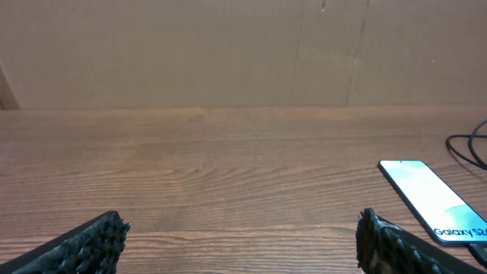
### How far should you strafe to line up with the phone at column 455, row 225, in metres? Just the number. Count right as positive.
0.256

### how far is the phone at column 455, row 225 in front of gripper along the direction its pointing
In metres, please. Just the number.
0.149

